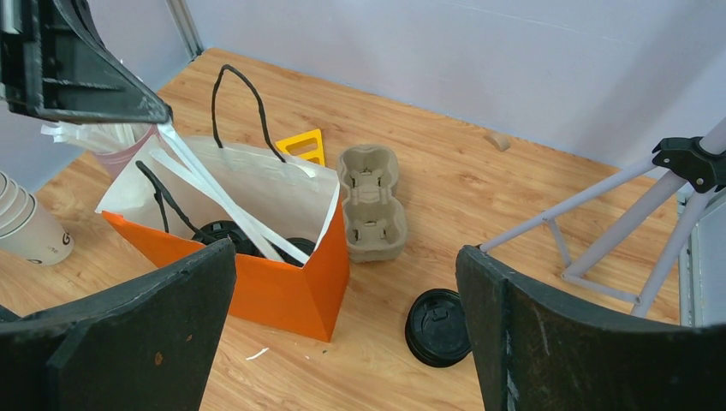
Relative to the camera, the loose black lid located at column 437, row 325 sits at a depth of 48.2 cm.
Of the grey-brown pulp carrier located at column 370, row 201 and pixel column 99, row 120, the lower depth value goes to pixel column 99, row 120.
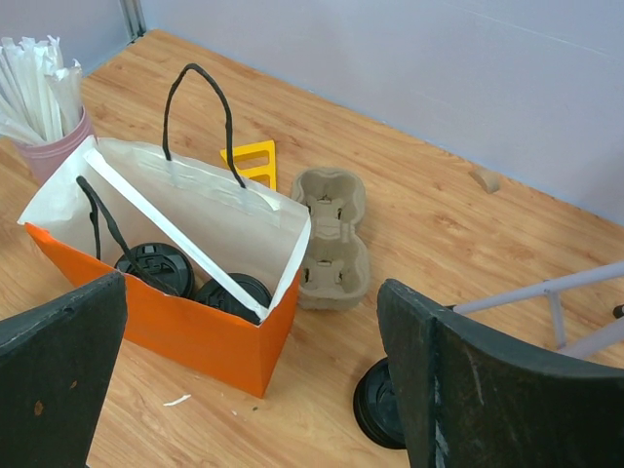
Relative to the camera, the white tripod leg located at column 561, row 281 sits at a depth of 45.5 cm.
Of pixel column 487, row 130 and the grey-brown moulded pulp carrier located at column 331, row 239, the lower depth value goes to the grey-brown moulded pulp carrier located at column 331, row 239.
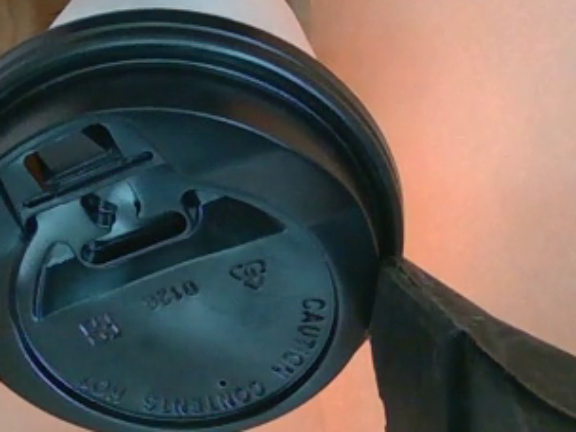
Relative to the camera, pixel column 19, row 362 sits at a depth of 14.6 cm.
